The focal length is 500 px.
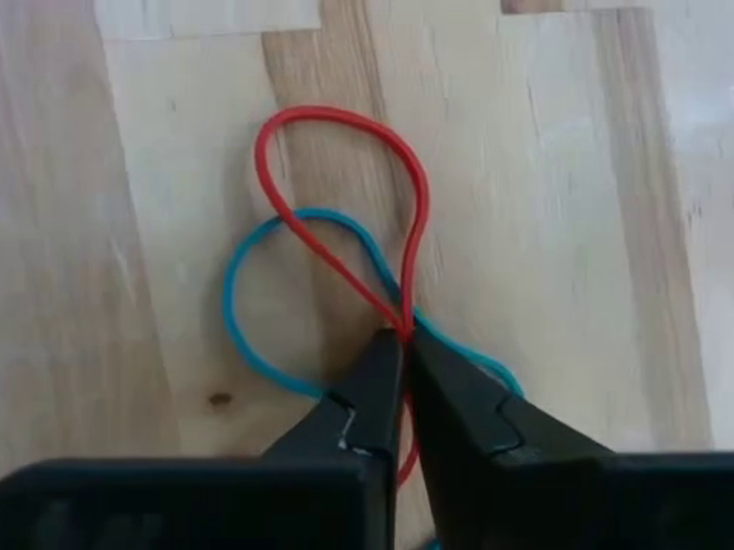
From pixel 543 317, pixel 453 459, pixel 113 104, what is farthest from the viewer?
pixel 543 317

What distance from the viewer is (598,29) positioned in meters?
0.12

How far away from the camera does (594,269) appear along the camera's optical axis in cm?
12.3

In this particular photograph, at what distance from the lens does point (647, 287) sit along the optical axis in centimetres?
12.7

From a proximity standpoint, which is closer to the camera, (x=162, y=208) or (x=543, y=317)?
(x=162, y=208)

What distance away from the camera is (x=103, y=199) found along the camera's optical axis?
0.10 m

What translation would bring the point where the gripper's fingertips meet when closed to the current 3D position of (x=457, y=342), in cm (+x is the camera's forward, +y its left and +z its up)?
(0.5, -1.0, 0.2)

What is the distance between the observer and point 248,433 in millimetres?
103

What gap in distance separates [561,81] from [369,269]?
0.217 feet

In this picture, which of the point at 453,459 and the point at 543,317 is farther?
the point at 543,317

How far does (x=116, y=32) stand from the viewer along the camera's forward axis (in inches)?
3.73

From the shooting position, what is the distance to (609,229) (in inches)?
4.87

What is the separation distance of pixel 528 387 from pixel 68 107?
0.11m

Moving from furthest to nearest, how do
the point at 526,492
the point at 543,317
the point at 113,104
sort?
the point at 543,317 → the point at 113,104 → the point at 526,492

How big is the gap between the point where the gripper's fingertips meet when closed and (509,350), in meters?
0.02

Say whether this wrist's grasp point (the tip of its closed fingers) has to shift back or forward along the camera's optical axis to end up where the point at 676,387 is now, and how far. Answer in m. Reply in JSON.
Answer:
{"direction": "forward", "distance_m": 0.021}

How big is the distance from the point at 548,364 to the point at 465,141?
57 mm

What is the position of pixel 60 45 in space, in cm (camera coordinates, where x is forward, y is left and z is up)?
(9.2, 5.8, 4.3)

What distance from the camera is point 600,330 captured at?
4.86 inches

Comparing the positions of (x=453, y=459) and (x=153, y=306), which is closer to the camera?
(x=453, y=459)

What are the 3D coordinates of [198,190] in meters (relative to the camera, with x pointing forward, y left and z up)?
(0.099, 0.034, 0.017)

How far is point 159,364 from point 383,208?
0.183 feet

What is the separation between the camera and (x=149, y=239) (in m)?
0.10

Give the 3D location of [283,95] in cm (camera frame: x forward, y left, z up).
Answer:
(10.3, 1.7, 3.7)

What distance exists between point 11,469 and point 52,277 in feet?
0.12

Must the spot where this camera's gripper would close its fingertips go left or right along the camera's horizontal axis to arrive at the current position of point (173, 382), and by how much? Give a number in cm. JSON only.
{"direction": "left", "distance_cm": 4.9}
